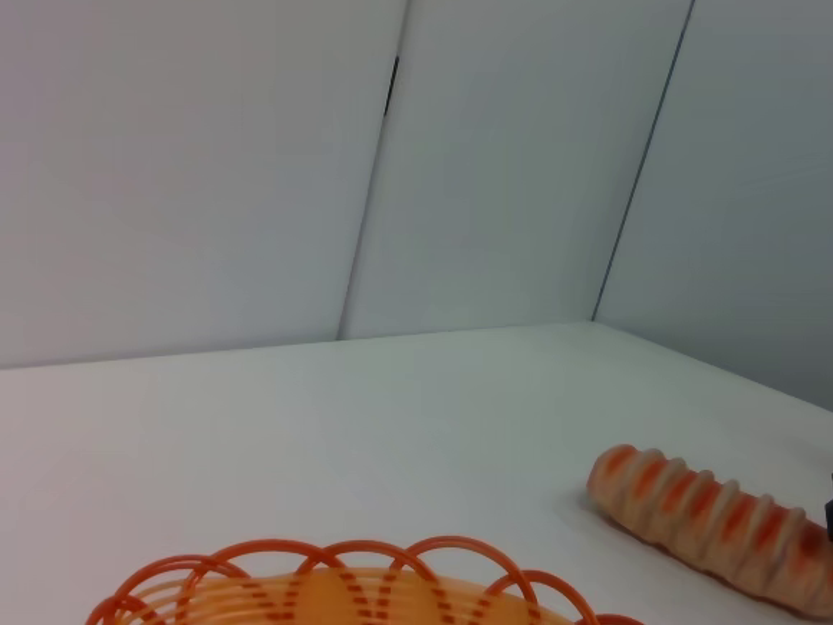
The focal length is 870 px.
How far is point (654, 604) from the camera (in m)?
0.40
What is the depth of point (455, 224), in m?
0.73
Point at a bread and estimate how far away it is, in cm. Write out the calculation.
Location: (724, 528)
Opposite edges: (709, 575), (743, 491)
Apparent size = √((743 − 709)² + (575 − 491)²) = 91 px
Real size ≈ 4.6 cm
Distance from the camera = focal length × real size ÷ apparent size = 870 × 4.6 ÷ 91 = 44.0 cm
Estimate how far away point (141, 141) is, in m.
0.50
